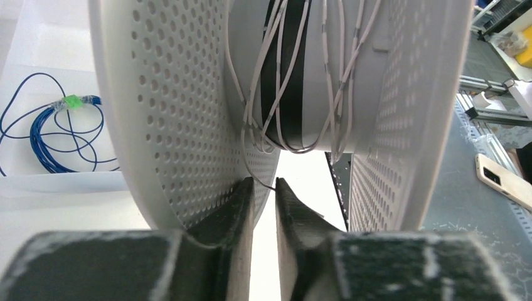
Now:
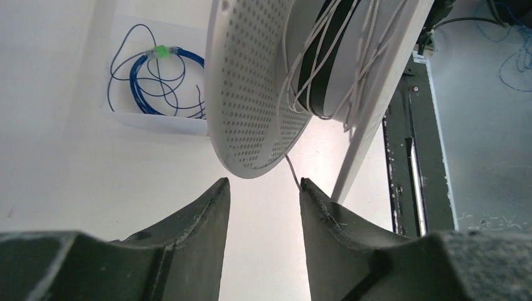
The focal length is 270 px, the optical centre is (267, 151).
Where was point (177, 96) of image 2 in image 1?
[96, 149]
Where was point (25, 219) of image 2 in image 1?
out of view
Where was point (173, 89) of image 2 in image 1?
[89, 142]
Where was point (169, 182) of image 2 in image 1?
hidden
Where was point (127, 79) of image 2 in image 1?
[27, 136]
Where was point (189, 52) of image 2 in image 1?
hidden
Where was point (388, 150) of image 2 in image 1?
[334, 176]
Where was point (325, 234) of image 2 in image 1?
on the gripper
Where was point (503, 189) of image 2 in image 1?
[442, 196]
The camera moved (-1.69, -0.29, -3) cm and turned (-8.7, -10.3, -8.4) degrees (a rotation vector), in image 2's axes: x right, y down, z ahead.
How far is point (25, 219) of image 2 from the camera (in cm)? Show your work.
In image 1: out of view, so can't triangulate
Depth by eye ≈ 31.4 cm
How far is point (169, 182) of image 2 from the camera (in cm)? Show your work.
In image 1: hidden, so can't triangulate
Depth by eye ≈ 36.9 cm
